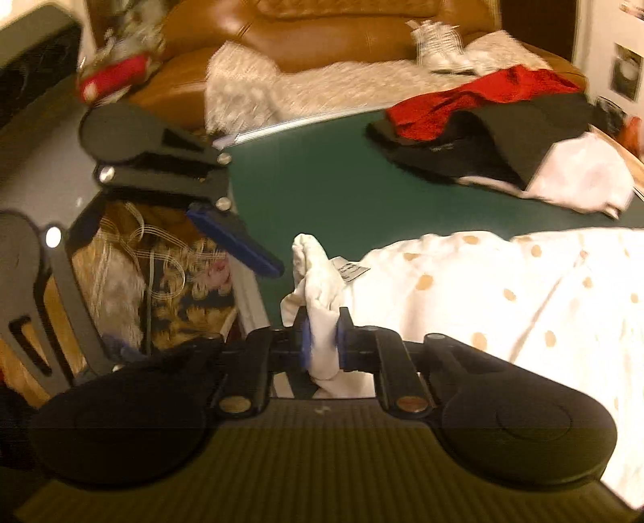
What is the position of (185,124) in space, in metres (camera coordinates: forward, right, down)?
(0.705, -0.370, -0.355)

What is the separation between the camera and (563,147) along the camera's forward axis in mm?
271

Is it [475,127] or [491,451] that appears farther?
[475,127]

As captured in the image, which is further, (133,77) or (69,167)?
(133,77)

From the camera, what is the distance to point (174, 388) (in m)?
0.06

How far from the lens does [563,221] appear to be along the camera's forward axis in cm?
25.4

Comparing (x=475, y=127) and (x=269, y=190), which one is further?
(x=269, y=190)

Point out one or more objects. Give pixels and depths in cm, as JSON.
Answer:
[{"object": "white dotted garment", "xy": [503, 289], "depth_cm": 21.3}]

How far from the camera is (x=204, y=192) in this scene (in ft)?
0.49

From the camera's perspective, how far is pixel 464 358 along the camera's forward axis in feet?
0.25

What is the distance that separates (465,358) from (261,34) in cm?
140.9

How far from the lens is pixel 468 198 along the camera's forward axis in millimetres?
295

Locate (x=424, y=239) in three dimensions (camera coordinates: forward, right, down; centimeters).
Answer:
(24.8, 8.7, -1.3)

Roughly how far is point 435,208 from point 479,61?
1.22 meters

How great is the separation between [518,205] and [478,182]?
0.173 ft

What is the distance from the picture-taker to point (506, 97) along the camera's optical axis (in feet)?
0.99

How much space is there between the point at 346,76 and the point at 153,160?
1063 mm

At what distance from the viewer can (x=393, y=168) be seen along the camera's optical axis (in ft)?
1.15
